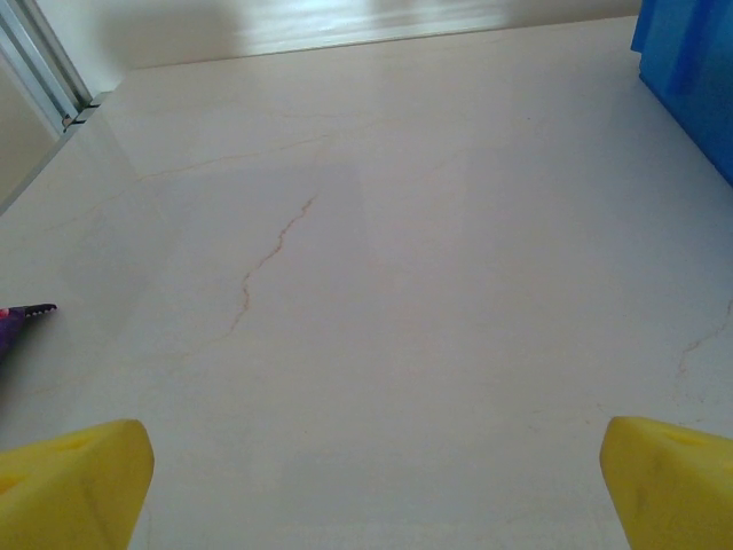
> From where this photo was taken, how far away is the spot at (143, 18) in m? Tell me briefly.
Its depth is about 0.396m.
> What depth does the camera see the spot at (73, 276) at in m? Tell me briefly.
It's roughly 0.238m from the lens.
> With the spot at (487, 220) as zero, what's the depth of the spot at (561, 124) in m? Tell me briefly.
Roughly 0.051m farther from the camera.
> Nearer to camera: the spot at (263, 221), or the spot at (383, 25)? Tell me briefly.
Closer: the spot at (263, 221)
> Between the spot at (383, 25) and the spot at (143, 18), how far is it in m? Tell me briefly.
About 0.213m.
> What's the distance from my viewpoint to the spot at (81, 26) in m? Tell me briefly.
The camera is 0.402m from the spot at (81, 26).
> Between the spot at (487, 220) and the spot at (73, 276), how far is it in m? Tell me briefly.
The distance is about 0.219m.
